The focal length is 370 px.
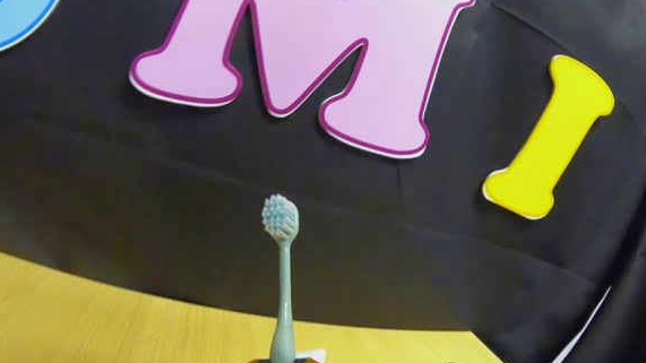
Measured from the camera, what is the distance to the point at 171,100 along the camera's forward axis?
13.99 inches

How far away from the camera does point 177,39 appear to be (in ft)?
1.093

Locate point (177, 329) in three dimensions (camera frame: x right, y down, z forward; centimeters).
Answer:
(-18.8, 22.0, 41.0)

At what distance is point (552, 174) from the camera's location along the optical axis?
0.517 meters

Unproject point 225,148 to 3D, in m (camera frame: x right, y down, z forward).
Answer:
(-0.109, -0.043, 0.398)

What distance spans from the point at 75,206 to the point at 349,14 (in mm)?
420

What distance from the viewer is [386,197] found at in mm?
469

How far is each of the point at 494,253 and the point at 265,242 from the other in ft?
1.227

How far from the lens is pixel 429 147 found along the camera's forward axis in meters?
0.456

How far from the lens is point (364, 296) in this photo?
1.743 ft

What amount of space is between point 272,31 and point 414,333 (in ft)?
2.023

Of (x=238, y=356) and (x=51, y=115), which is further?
(x=238, y=356)

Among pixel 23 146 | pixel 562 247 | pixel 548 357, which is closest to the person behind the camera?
pixel 23 146

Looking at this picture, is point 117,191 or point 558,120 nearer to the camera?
point 117,191

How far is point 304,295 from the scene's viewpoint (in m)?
0.508

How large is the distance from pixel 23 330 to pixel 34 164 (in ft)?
0.753

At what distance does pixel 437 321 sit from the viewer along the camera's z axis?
0.574 m

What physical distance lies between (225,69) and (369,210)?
26.6 cm

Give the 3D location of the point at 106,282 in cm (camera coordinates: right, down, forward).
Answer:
(-30.8, 16.2, 43.4)

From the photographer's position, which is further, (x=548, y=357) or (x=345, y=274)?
(x=548, y=357)

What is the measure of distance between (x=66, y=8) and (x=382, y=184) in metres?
0.452

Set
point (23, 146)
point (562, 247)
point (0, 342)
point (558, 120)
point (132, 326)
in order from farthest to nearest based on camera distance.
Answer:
point (562, 247) → point (558, 120) → point (132, 326) → point (23, 146) → point (0, 342)

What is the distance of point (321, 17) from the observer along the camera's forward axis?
1.208 ft
